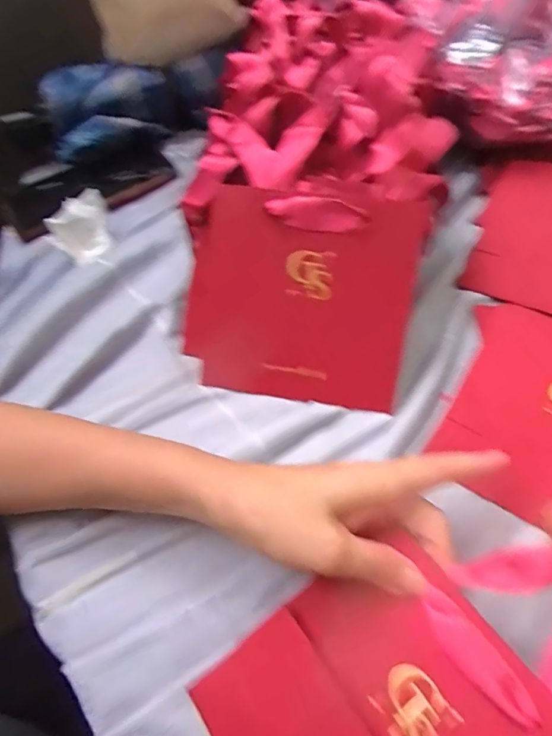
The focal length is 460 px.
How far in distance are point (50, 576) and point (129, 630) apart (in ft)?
0.192

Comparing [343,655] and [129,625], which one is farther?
[129,625]

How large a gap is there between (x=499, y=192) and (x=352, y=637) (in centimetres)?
38.2

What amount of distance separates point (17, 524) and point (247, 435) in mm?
151

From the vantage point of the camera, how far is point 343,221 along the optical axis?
290 millimetres

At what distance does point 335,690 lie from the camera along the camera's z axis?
0.713ft

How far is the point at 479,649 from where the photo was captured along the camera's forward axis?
209 mm

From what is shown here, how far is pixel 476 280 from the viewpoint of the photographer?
374 millimetres

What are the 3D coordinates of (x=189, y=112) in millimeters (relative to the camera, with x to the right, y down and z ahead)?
(-93, -275, 492)

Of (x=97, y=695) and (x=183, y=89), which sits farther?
(x=183, y=89)

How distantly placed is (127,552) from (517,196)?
41.7cm

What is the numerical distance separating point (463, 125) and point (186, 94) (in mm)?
282

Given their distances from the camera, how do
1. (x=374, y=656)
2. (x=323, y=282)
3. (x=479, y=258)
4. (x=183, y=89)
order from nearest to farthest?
1. (x=374, y=656)
2. (x=323, y=282)
3. (x=479, y=258)
4. (x=183, y=89)

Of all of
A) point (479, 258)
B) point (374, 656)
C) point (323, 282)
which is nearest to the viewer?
point (374, 656)

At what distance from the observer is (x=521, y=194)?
1.312 feet

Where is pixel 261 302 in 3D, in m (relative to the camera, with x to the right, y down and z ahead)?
(-0.010, -0.046, 0.320)

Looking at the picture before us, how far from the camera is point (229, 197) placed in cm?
30.9

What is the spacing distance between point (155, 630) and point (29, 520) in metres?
0.104

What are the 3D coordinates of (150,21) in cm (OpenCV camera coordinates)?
(-11.4, -31.6, 41.7)

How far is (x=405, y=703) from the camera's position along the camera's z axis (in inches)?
8.23

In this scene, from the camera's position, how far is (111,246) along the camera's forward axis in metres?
0.395

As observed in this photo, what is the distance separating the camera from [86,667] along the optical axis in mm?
243
